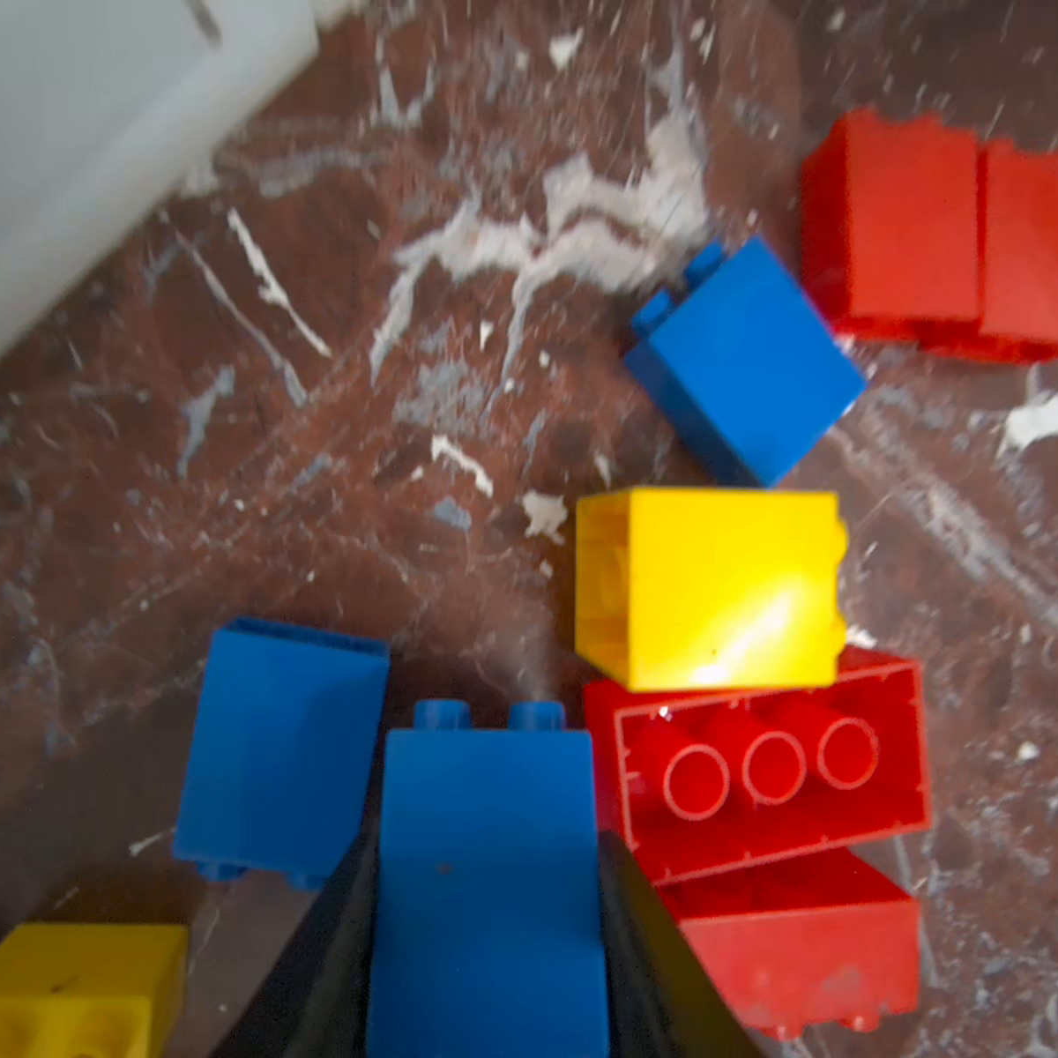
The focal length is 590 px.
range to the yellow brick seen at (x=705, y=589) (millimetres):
102
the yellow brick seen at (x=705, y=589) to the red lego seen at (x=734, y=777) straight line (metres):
0.039
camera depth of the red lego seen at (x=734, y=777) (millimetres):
115
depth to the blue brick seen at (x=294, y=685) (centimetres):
10.6
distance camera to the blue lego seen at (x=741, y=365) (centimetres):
12.0
